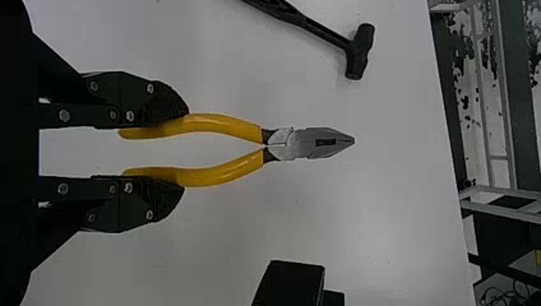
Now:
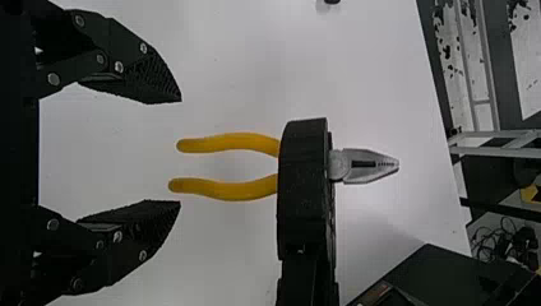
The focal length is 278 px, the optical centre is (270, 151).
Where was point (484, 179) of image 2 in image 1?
[496, 236]
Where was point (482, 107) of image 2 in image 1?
[499, 162]
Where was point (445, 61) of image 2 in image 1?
[463, 111]
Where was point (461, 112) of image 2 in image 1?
[476, 164]
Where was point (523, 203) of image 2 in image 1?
[538, 266]
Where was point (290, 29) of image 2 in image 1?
[307, 101]
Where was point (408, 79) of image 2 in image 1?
[426, 155]
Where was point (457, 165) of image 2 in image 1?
[468, 218]
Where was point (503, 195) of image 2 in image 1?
[516, 256]
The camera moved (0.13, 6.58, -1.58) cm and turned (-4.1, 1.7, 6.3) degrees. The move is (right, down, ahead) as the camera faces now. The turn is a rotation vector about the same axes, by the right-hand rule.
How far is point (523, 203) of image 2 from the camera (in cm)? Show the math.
Same point in image 1: (538, 266)
Lens distortion: small
With the camera's turn undone = (538, 266) rotated by (4.1, -1.7, -6.3) degrees = (526, 213)
Shift in y = 213 − 203 = 10 px
Pixels from centre = 213 − 151 = 62 px
Depth = (focal length × move down − pixels from centre × move ahead) / shift = (278 × 6.58 − 62 × (-1.58)) / 10 = (1829.24 − (-97.96)) / 10 = 1927.2 / 10 = 192.7 cm
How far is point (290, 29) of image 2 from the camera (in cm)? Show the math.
Same point in image 1: (307, 101)
Lens distortion: small
With the camera's turn undone = (307, 101) rotated by (4.1, -1.7, -6.3) degrees = (292, 77)
Shift in y = 77 − 29 = 48 px
Pixels from centre = 77 − 151 = -74 px
Depth = (focal length × move down − pixels from centre × move ahead) / shift = (278 × 6.58 − (-74) × (-1.58)) / 48 = (1829.24 − 116.92) / 48 = 1712.32 / 48 = 35.7 cm
